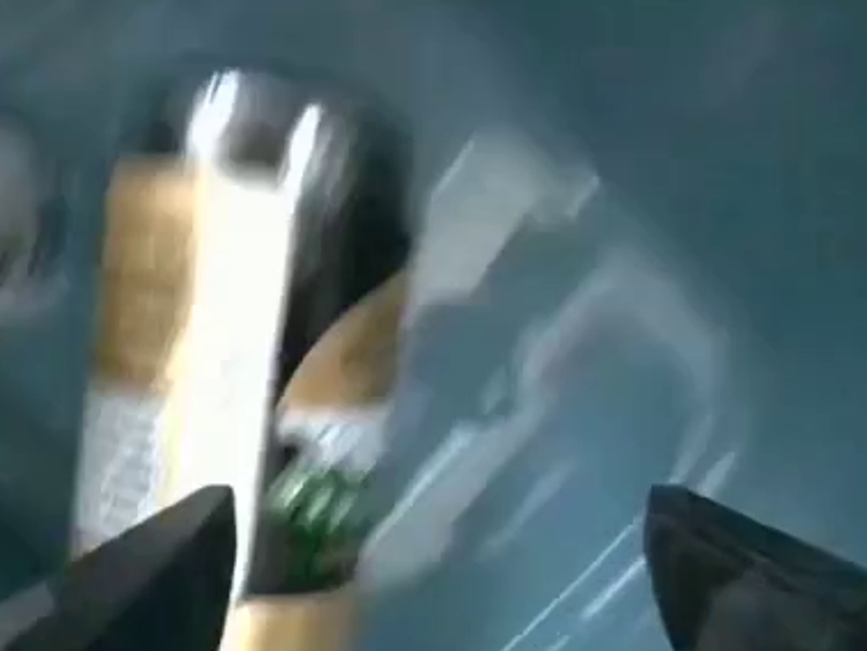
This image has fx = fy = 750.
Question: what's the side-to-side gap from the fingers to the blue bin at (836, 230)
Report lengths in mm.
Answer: right: 106 mm

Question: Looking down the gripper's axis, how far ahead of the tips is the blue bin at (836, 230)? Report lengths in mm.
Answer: 95 mm

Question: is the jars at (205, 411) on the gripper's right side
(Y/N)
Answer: N

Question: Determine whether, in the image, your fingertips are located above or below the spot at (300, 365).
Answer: below

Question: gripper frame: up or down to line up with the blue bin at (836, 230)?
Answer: up

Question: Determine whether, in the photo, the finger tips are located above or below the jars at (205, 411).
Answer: below

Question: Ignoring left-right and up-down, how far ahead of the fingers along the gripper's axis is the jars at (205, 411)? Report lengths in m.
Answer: 0.010 m

